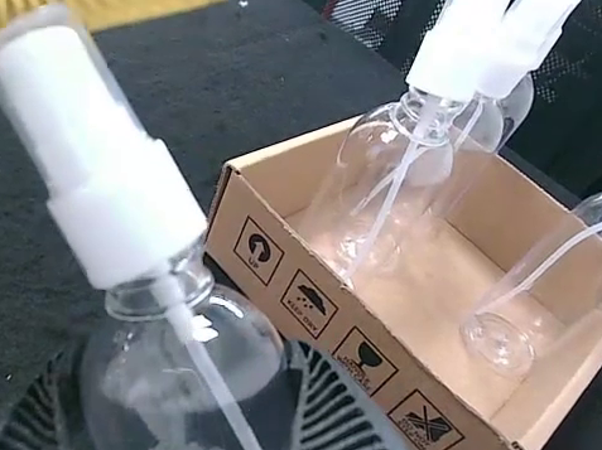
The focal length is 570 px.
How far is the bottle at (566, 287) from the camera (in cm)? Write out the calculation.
Actual span ~ 3.8 cm
Endpoints: (531, 249), (590, 313)
Span in the image = sqrt((590 - 531)**2 + (313 - 249)**2) = 87 px
Distance = focal length * actual span / span in the image = 570 * 3.8 / 87 = 24.9 cm
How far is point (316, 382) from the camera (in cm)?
11.5
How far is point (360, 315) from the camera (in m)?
0.212
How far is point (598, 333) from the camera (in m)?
0.236
